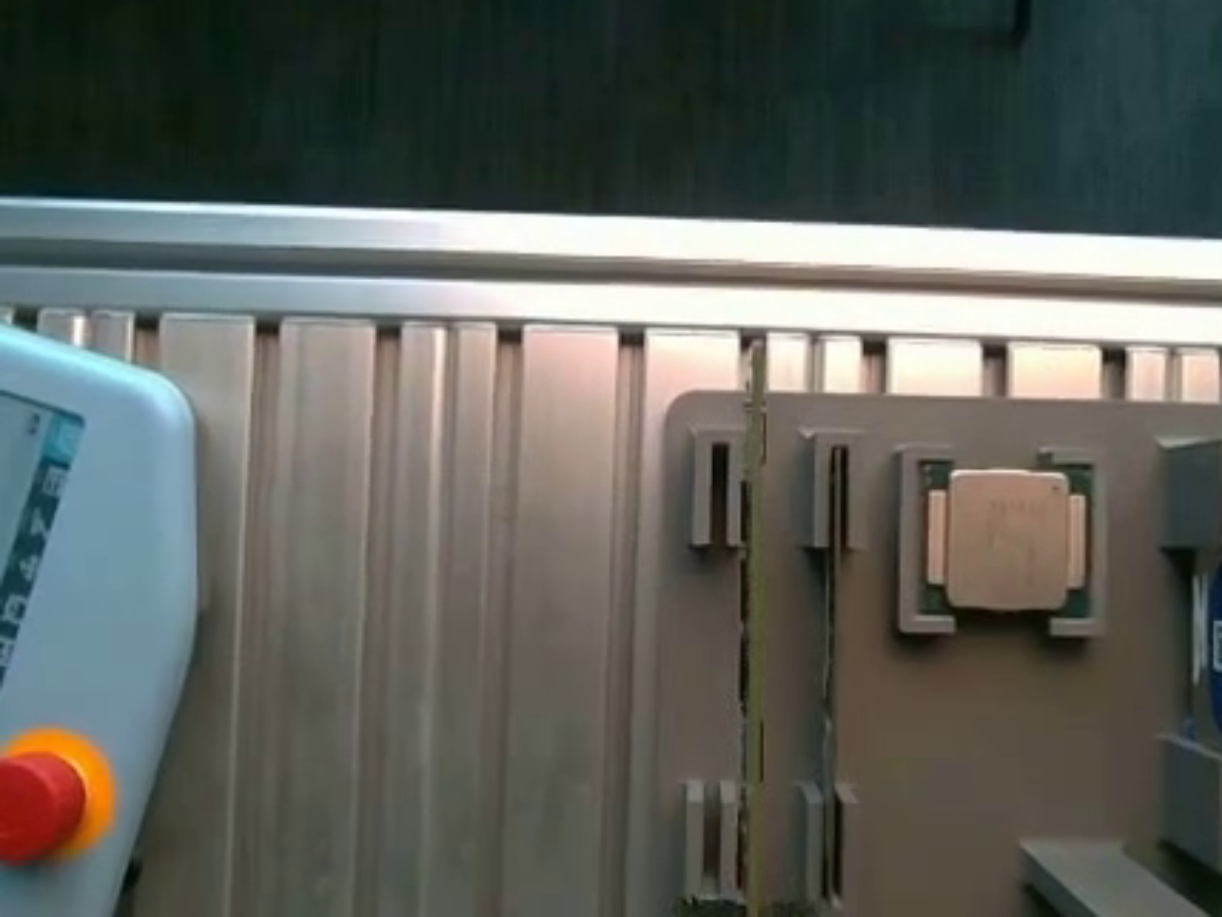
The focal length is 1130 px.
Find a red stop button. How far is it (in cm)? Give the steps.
Pixel: (27, 798)
Endpoints: (0, 760), (48, 855)
Size in pixels = sqrt((48 - 0)**2 + (855 - 760)**2) = 106 px
Physical size ~ 2.9 cm
Distance = focal length * physical size / size in pixels = 1130 * 2.9 / 106 = 30.9 cm
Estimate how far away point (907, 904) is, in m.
0.354
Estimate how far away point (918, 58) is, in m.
1.249
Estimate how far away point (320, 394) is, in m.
0.365
